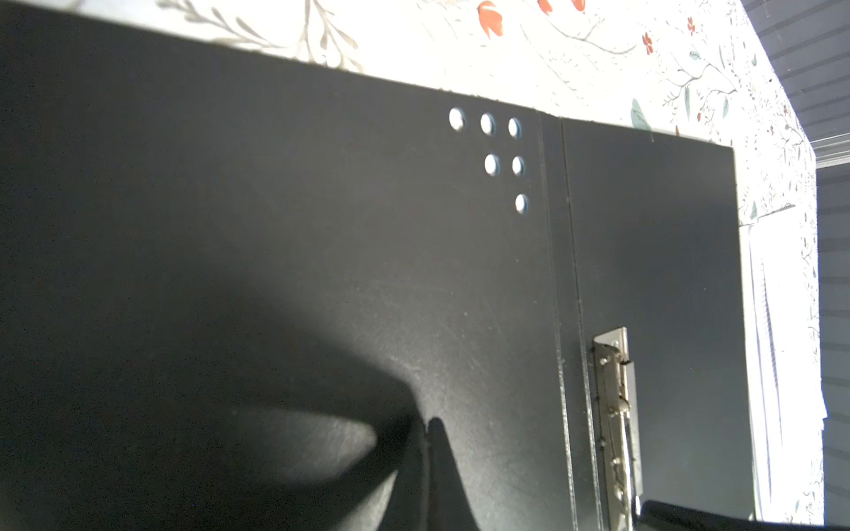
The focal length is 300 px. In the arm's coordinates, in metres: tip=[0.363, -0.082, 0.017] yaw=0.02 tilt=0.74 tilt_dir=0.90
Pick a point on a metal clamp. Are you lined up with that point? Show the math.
Metal clamp: pixel (616, 394)
Where the gripper would land, going straight down: (418, 434)
Gap right in the image ≈ 0.109 m
Gap up in the image ≈ -0.004 m
Image right, in the arm's axes = (cos(yaw), sin(yaw)) = (cos(0.02), sin(0.02)) = (1.000, 0.020)
Image up, in the arm's axes = (-sin(yaw), cos(yaw)) = (-0.020, 1.000)
Move = gap right * image right + gap up * image up = 0.109 * (1.000, 0.020) + (-0.004) * (-0.020, 1.000) = (0.109, -0.002) m
New position = tip + move = (0.363, -0.082) + (0.109, -0.002) = (0.472, -0.084) m
Distance to move = sqrt(0.109^2 + (-0.002)^2) = 0.109 m
Lined up (within 0.02 m)? 0.109 >= 0.02, so no
